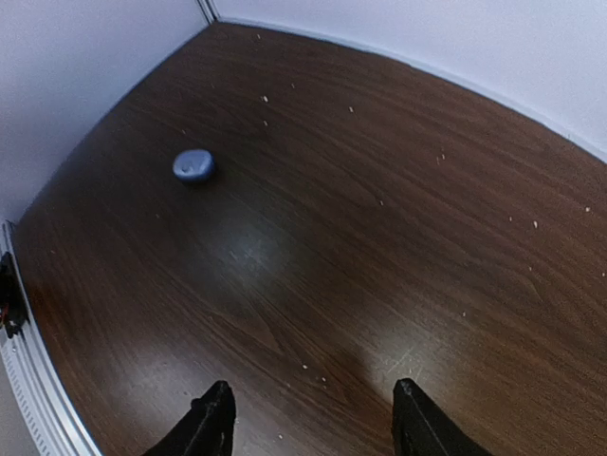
**Find the depth of the rounded lavender-blue pod at x=194, y=166.**
40 centimeters

**farther from camera: point x=557, y=85 or point x=418, y=394?**
point x=557, y=85

**From the camera, how far is point x=46, y=115?**
51 centimeters

**Compute the norm of the vector from point x=230, y=244 to the rounded lavender-blue pod at x=194, y=166.**
12 centimeters

